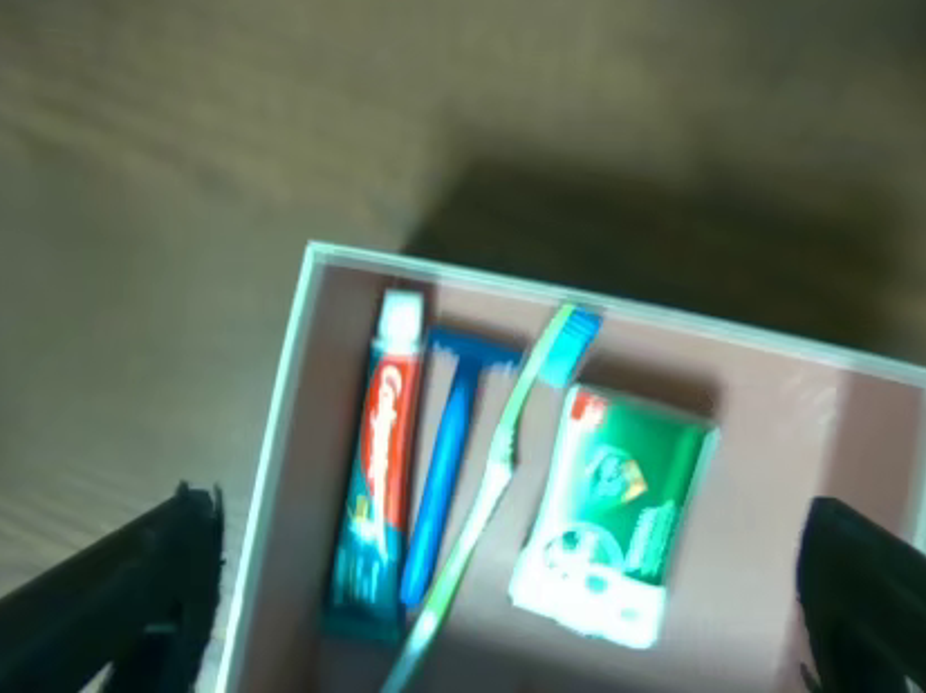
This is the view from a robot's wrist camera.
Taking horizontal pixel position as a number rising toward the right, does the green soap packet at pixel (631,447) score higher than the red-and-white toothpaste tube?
yes
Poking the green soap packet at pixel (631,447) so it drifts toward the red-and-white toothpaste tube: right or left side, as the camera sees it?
right
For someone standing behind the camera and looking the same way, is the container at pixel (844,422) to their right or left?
right
